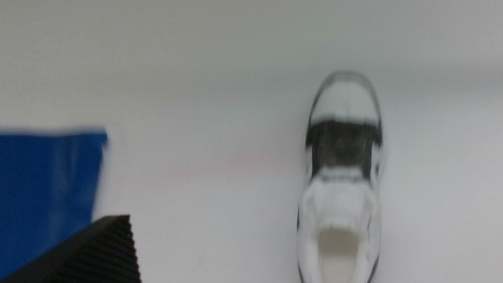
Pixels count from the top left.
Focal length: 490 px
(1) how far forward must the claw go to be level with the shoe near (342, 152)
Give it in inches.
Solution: Roughly 6 in ahead of the tips.
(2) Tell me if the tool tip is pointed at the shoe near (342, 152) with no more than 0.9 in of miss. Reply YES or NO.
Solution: NO.
